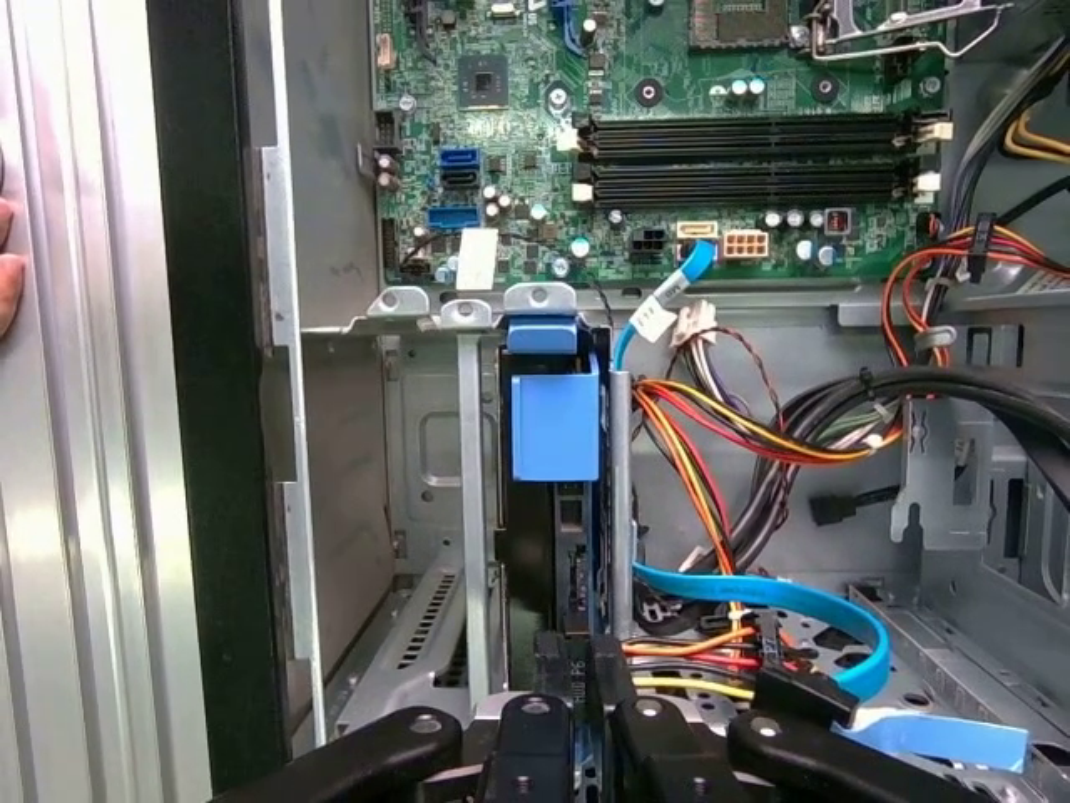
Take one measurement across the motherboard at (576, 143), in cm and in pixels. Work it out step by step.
Actual size ≈ 23.5 cm
Edge pixels: (377, 143), (937, 143)
Size in the image = 937 − 377 = 560 px
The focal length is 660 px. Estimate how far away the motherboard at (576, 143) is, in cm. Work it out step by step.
Depth = focal length × actual size / size in the image = 660 × 23.5 / 560 = 27.7 cm
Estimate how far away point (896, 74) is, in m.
0.273
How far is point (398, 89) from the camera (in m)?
0.287
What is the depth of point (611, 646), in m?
0.138
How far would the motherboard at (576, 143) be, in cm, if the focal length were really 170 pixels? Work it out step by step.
Depth = focal length × actual size / size in the image = 170 × 23.5 / 560 = 7.1 cm
